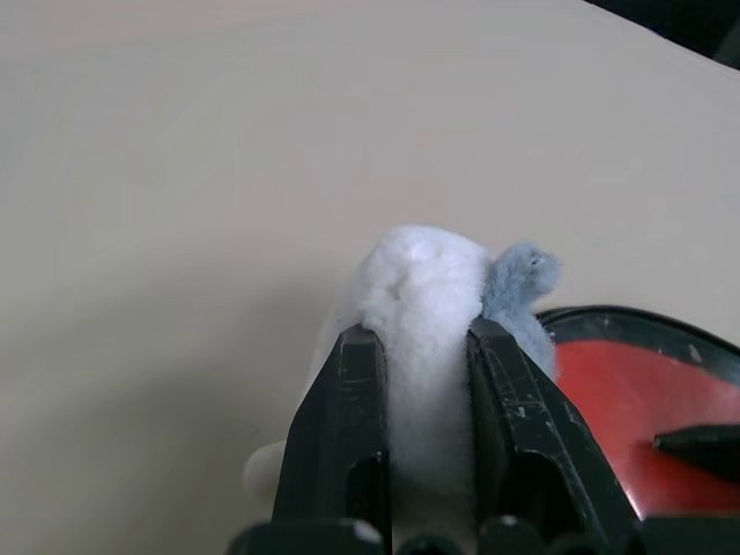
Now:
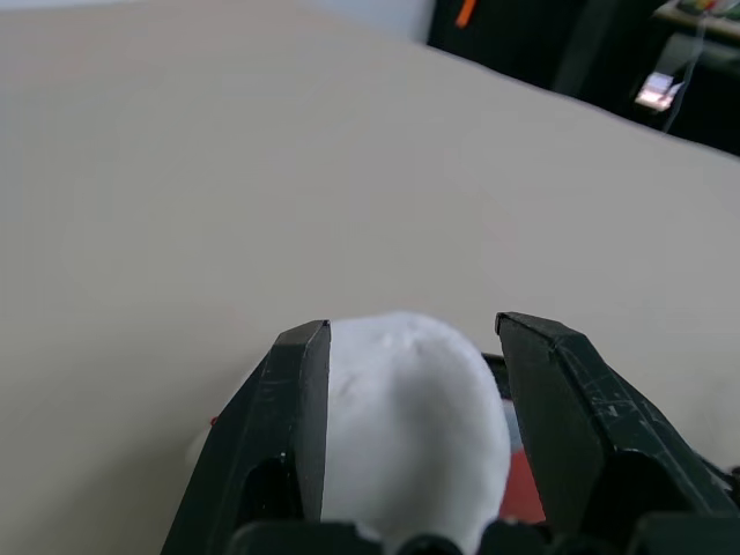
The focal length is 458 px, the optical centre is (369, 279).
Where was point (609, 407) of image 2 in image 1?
on the gripper
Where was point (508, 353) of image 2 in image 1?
on the gripper
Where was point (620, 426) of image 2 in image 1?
on the gripper
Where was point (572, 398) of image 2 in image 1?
on the gripper
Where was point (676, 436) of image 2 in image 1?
on the gripper
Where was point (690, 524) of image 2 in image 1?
on the gripper
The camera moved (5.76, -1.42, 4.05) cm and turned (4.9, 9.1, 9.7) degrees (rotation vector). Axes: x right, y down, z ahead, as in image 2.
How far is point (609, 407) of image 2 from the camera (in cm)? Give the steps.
Match in image 1: it moves with the camera, so can't triangulate
Depth by eye ≈ 6.4 cm
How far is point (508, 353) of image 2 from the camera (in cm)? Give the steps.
Match in image 1: it moves with the camera, so can't triangulate
Depth by eye ≈ 9.8 cm
